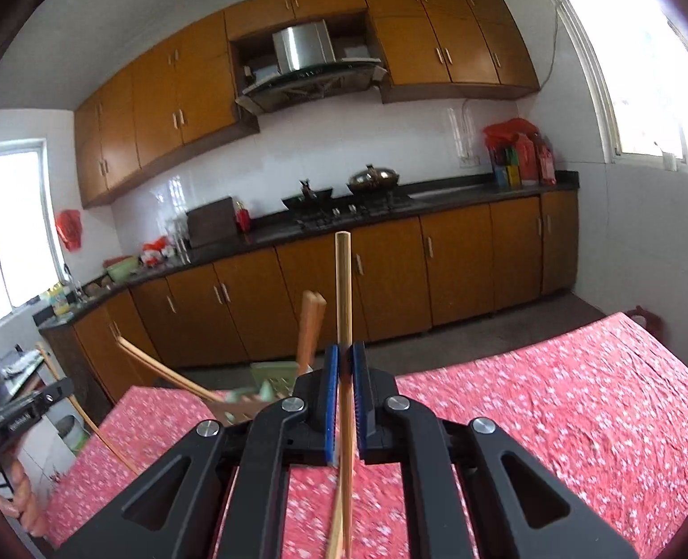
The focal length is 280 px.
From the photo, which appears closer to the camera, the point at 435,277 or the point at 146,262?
the point at 435,277

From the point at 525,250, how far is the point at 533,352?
4.172 feet

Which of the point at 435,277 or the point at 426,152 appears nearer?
the point at 435,277

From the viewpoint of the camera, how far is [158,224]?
193.1 centimetres

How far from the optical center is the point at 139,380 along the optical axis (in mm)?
1386

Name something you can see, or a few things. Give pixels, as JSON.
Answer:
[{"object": "paler bamboo chopstick", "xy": [344, 295]}]

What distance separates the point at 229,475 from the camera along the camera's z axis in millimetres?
55

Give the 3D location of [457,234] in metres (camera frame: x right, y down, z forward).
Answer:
(0.608, -0.240, 1.378)

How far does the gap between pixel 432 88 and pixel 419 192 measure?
753 mm

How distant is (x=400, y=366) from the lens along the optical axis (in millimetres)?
1407

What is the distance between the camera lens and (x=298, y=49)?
1.25 meters

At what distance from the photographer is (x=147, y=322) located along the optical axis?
157.6 cm

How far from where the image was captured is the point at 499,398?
1.137 feet

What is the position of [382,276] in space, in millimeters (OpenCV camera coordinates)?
(206, -15, 1461)

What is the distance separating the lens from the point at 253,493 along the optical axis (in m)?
0.04

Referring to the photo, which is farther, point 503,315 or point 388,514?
point 503,315

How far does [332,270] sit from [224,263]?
60.0 cm

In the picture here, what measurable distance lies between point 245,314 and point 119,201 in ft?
5.88
